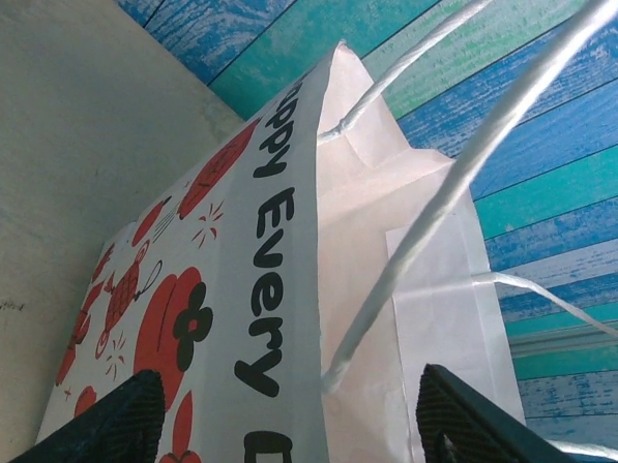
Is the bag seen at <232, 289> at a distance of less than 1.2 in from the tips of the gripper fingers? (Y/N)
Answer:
N
